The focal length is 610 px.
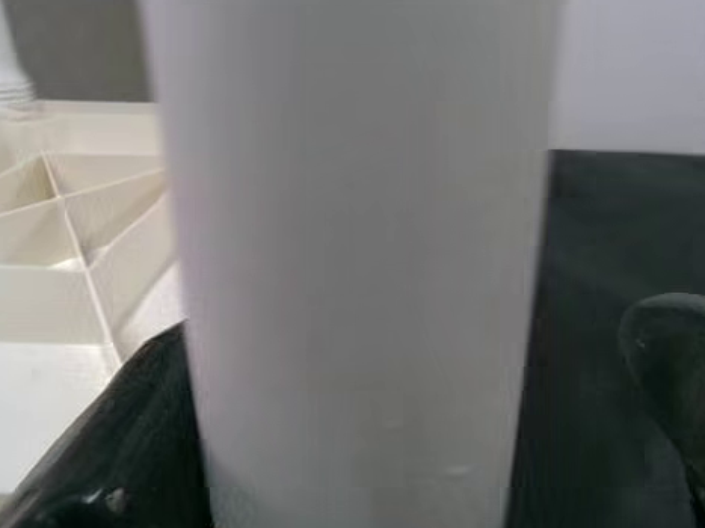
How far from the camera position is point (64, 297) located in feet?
0.859

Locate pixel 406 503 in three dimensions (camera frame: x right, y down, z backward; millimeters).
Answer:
(6, 24, -61)

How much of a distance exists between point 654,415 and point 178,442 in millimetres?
66

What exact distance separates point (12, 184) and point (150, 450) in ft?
1.328

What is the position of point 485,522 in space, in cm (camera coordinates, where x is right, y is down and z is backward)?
(1.5, 3.0, -6.9)

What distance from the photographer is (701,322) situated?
76 millimetres

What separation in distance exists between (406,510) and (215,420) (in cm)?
2.2

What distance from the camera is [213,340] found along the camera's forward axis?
0.062 metres

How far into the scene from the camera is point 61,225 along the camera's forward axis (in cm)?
35.5

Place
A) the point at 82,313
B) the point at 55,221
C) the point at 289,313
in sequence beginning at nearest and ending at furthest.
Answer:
the point at 289,313 → the point at 82,313 → the point at 55,221

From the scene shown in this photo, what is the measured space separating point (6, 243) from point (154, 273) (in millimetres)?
91

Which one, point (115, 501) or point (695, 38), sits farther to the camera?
point (695, 38)

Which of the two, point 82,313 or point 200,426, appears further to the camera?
point 82,313

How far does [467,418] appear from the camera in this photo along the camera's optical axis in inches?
2.38

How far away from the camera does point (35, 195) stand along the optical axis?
410 mm

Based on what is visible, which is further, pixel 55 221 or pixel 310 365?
pixel 55 221

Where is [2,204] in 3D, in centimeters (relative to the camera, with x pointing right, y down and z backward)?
(-21.4, -3.7, -39.1)

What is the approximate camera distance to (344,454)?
0.059m

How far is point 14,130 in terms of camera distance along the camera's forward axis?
48.3cm

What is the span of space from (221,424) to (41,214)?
1.101ft

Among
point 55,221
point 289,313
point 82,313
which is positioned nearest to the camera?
point 289,313

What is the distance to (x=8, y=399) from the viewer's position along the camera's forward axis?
213 mm
